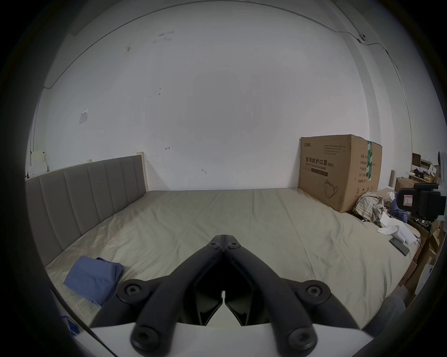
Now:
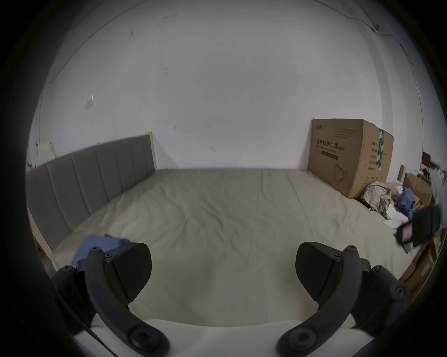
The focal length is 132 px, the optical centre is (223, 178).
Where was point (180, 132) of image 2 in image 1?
[171, 154]
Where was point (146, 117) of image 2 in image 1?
[138, 137]
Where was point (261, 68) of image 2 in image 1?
[251, 89]
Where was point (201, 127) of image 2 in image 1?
[193, 149]
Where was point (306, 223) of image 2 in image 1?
[299, 243]
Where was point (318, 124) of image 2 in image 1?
[307, 143]
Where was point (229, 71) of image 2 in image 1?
[220, 93]
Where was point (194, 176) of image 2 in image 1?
[186, 198]
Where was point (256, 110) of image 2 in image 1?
[246, 132]
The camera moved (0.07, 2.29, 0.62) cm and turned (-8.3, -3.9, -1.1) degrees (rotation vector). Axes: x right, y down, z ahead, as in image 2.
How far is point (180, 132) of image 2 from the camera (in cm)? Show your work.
Match in image 1: (171, 154)
Lens distortion: small
With the camera's turn undone = (171, 154) rotated by (8.3, 3.9, 1.1) degrees = (180, 133)
Parallax in y = 133 − 132 = 1 px, too small to triangulate
Depth by eye ≈ 108.8 cm
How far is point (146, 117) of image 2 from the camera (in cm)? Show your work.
Match in image 1: (138, 137)
Lens distortion: too large to triangulate
Depth by eye ≈ 104.1 cm
